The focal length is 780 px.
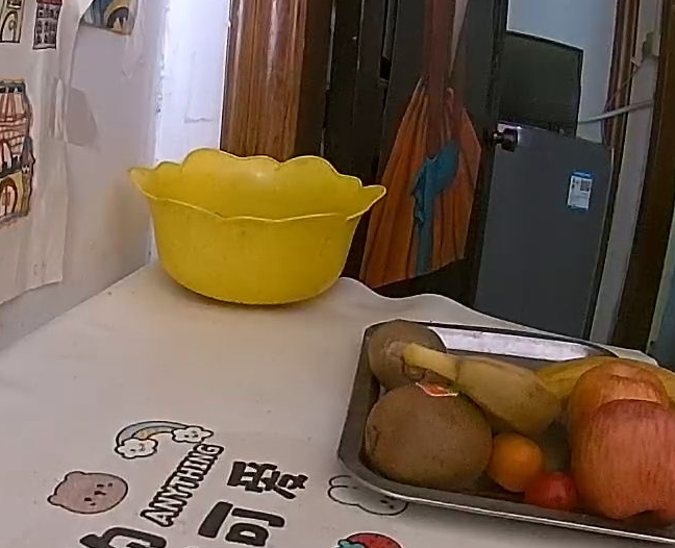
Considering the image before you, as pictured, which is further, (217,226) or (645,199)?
(645,199)

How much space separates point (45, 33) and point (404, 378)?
1.105 ft

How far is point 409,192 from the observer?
4.070 feet

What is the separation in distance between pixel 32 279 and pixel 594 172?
1.822 metres

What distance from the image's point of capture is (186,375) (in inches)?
18.53

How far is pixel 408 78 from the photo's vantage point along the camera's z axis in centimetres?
114.5

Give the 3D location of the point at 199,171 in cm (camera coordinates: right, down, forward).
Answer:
(-12.9, -10.1, 73.5)

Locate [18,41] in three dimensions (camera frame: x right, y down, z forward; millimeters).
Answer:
(-201, -163, 467)

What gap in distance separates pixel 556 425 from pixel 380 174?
2.406 feet

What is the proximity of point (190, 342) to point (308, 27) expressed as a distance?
15.66 inches

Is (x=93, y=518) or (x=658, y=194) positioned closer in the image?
(x=93, y=518)

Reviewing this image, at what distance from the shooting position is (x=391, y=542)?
311 mm

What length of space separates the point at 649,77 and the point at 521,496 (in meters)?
2.417

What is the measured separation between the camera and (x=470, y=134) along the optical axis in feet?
4.952

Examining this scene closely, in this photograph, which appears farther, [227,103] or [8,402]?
[227,103]

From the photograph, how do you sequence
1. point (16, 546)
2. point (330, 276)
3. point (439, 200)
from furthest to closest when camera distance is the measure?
point (439, 200), point (330, 276), point (16, 546)

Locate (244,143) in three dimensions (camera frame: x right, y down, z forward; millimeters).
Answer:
(-89, -131, 761)

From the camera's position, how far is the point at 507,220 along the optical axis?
203.0cm

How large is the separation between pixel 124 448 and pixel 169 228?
0.286 meters

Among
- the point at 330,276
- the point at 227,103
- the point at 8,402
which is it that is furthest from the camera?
the point at 227,103

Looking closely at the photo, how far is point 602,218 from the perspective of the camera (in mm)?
2083

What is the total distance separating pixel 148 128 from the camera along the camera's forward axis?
740 millimetres

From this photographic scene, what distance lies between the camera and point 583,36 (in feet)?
8.043
